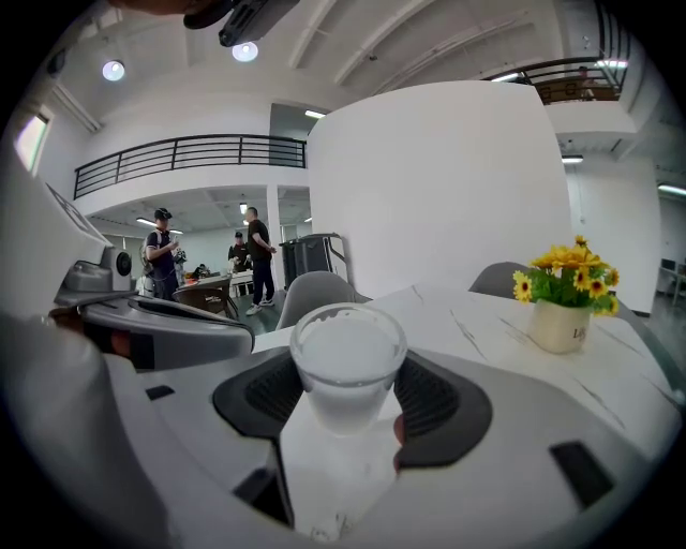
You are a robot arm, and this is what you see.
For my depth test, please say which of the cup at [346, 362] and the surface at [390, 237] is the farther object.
The surface at [390, 237].
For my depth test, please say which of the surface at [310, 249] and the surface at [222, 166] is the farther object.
The surface at [222, 166].
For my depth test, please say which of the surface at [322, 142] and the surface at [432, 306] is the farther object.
The surface at [322, 142].
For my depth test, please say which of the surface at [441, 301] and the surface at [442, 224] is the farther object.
The surface at [442, 224].
